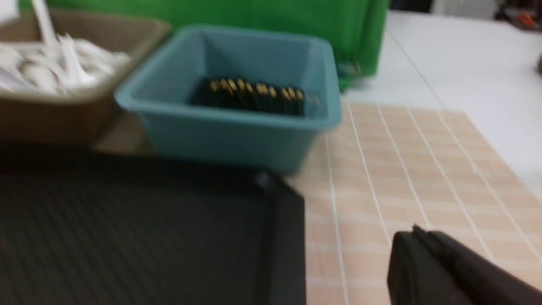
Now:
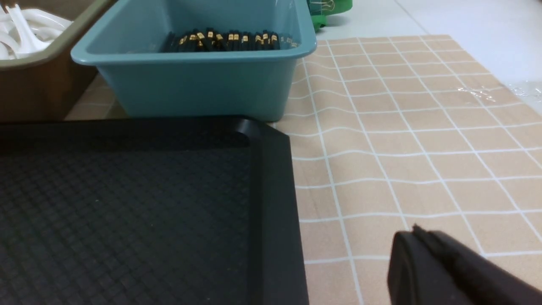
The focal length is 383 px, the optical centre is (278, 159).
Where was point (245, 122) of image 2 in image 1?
[264, 176]
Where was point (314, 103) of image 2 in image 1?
[330, 164]
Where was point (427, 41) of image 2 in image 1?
[444, 116]
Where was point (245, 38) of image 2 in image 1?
[274, 93]
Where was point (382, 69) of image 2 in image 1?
[398, 138]
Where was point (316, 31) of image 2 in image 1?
[341, 93]
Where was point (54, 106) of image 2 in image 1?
[90, 137]
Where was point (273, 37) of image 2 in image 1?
[299, 94]
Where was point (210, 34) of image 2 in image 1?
[240, 82]
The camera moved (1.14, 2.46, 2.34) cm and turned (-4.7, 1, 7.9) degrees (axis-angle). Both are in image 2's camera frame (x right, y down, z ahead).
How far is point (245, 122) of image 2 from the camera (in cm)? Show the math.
In image 1: (264, 176)
Lens distortion: small
Without the rotation = (264, 176) rotated by (4.7, -1, -7.9) degrees = (258, 147)
Parallax in y = 147 − 122 = 25 px
Pixels from centre = 147 − 159 = -12 px
Depth = (focal length × move down − pixels from centre × move ahead) ÷ parallax = (383 × 2.46 − (-12) × 2.34) ÷ 25 = (942.18 − (-28.08)) ÷ 25 = 970.26 ÷ 25 = 38.8 cm
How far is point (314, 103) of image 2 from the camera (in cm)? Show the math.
In image 1: (330, 164)
Lens distortion: small
Without the rotation = (330, 164) rotated by (4.7, -1, -7.9) degrees = (321, 126)
Parallax in y = 126 − 103 = 23 px
Pixels from centre = 126 − 159 = -33 px
Depth = (focal length × move down − pixels from centre × move ahead) ÷ parallax = (383 × 2.46 − (-33) × 2.34) ÷ 23 = (942.18 − (-77.22)) ÷ 23 = 1019.4 ÷ 23 = 44.3 cm
